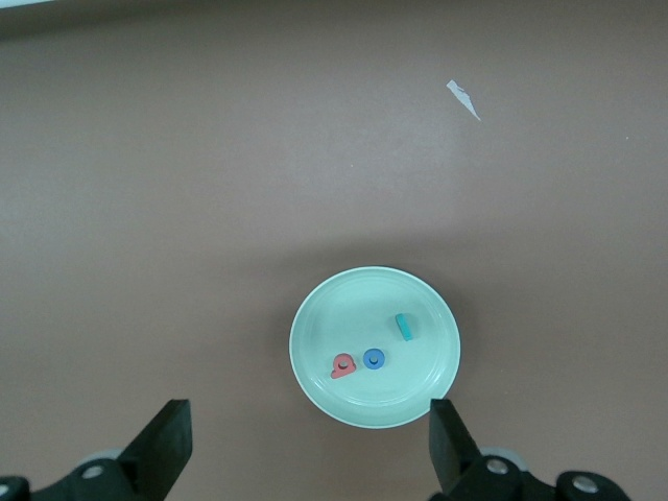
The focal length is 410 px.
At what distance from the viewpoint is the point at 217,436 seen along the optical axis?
1.747ft

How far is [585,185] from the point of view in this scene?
0.45 metres

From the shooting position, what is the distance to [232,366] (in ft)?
1.69

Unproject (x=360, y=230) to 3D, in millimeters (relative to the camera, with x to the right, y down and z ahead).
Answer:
(27, -29, 476)

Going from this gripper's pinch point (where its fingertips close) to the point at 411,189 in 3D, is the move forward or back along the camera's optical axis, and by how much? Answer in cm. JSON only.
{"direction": "forward", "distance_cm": 30.0}

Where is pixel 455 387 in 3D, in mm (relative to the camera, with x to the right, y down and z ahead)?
(145, 163, 495)

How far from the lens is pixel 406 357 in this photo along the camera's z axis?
489mm

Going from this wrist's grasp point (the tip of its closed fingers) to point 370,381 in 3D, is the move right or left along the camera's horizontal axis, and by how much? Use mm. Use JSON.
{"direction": "right", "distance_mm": 51}

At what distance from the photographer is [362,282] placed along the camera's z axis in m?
0.48

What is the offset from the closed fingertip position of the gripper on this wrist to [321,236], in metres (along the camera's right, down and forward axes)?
(-0.008, -0.084, 0.316)

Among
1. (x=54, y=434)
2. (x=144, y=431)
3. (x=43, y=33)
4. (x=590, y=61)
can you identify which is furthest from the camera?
(x=54, y=434)

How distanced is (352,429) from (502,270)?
27.2 centimetres

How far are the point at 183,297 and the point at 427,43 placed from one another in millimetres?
414

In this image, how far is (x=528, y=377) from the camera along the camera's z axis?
48.6 cm

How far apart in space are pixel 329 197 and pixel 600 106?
1.021 feet

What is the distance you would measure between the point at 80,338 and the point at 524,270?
0.56m

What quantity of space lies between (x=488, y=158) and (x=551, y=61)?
0.389 ft

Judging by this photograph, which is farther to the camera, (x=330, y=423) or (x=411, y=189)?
(x=330, y=423)

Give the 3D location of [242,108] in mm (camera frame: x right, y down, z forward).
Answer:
(-109, -170, 465)

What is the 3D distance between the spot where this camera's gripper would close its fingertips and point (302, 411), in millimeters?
380

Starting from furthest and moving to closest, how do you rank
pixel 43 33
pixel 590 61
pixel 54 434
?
1. pixel 54 434
2. pixel 43 33
3. pixel 590 61

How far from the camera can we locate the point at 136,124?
0.48 metres

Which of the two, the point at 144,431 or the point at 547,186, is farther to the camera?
the point at 547,186

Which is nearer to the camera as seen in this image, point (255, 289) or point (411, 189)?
point (411, 189)

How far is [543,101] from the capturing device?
1.436 feet

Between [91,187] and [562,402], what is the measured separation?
0.63 meters

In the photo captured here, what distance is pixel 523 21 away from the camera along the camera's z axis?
1.402ft
